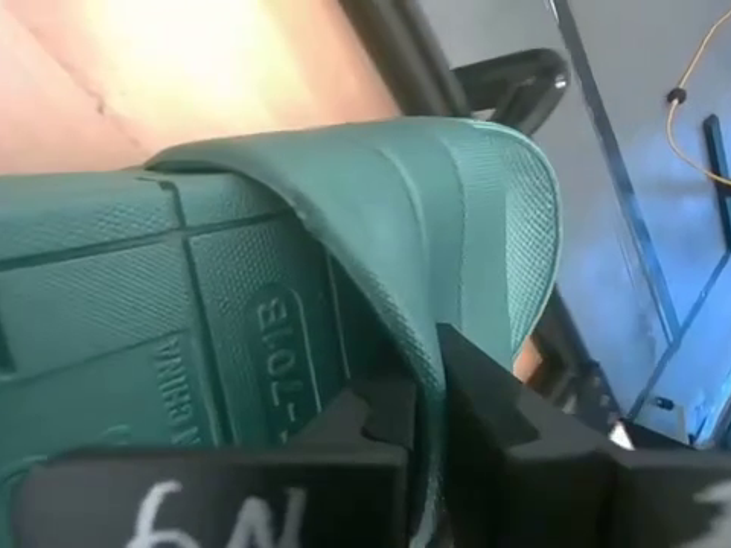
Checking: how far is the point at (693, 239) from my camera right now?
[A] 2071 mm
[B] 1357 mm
[A] 2071 mm
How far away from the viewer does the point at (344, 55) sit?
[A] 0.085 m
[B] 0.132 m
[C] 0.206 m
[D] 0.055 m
[C] 0.206 m
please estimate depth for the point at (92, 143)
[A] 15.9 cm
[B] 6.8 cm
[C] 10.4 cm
[A] 15.9 cm
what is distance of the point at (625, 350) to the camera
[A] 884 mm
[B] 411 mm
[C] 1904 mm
[C] 1904 mm
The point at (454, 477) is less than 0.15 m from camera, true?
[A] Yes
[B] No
[A] Yes
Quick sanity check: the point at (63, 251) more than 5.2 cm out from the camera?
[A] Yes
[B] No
[A] Yes
